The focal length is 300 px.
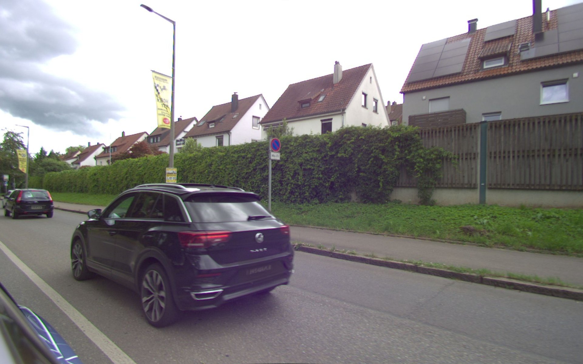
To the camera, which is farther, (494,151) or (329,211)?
(329,211)

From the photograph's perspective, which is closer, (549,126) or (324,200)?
(549,126)

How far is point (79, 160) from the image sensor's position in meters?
74.5

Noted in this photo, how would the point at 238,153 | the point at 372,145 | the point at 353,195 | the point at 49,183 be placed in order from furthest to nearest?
the point at 49,183 > the point at 238,153 > the point at 353,195 > the point at 372,145

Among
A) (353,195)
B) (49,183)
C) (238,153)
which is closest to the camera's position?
(353,195)

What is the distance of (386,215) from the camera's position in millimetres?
10222

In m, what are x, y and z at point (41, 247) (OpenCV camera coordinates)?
(-6.19, 1.64, 7.63)

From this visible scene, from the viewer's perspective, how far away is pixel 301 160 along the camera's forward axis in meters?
13.3

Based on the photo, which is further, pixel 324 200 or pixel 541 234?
pixel 324 200

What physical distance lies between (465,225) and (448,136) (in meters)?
3.37

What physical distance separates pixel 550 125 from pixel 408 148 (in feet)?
12.6

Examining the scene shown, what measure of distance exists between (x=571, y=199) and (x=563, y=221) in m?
1.43

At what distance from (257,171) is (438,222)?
8975 millimetres

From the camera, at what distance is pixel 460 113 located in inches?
732

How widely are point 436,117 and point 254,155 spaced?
1216cm

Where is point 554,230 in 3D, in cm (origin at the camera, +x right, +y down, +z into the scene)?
(613, 111, 694)

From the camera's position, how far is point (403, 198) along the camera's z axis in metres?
11.1

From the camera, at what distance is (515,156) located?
29.3 feet

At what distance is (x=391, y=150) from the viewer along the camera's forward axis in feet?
36.2

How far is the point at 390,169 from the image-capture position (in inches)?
421

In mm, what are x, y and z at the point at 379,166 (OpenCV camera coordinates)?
(3560, -557, 11671)

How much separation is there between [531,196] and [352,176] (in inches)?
220

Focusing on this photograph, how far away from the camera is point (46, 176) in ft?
154
